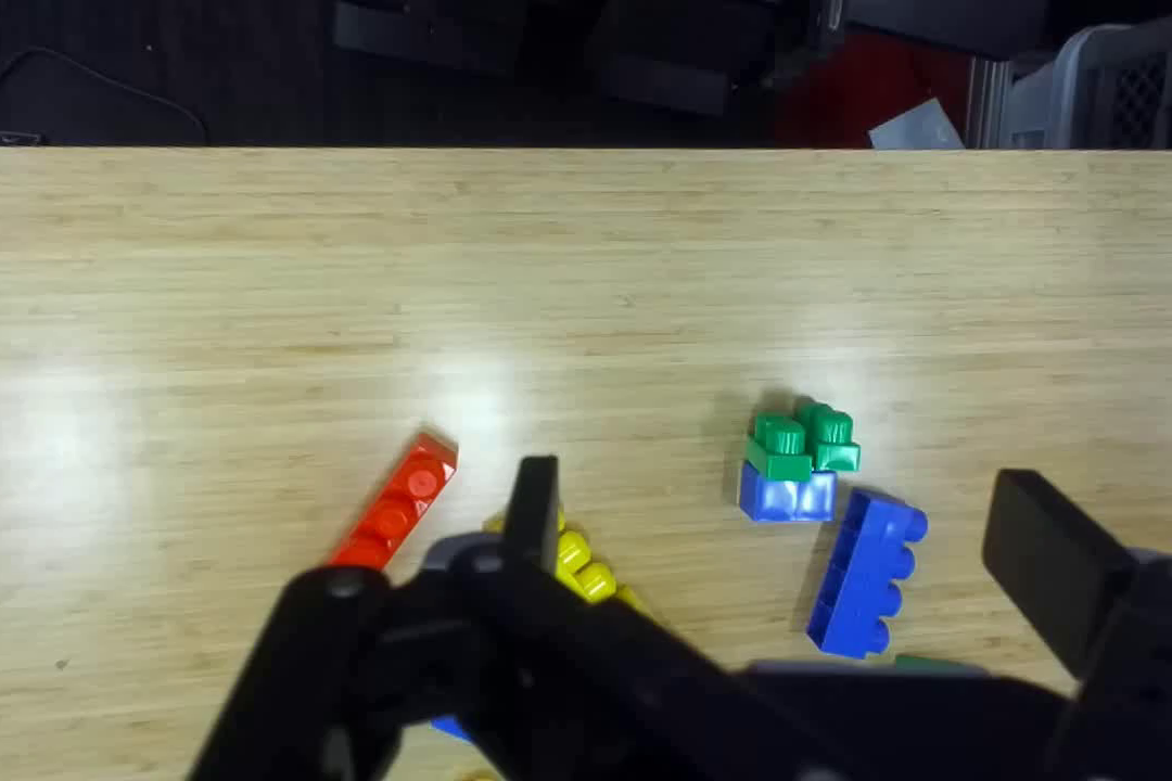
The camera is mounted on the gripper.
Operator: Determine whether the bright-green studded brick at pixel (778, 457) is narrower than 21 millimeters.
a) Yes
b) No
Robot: b)
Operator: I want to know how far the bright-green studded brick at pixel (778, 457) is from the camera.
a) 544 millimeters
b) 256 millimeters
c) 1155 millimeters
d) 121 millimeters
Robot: a)
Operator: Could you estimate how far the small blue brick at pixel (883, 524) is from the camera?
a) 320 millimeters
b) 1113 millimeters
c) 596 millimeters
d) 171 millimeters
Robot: c)
